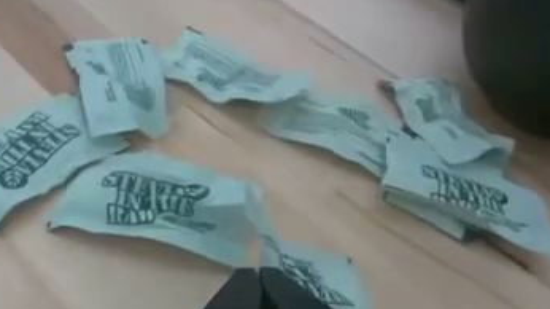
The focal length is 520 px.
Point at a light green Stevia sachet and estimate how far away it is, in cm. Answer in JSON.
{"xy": [116, 66], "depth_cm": 19.8}
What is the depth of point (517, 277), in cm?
16.9
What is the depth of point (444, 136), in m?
0.199
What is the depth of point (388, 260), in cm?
16.5
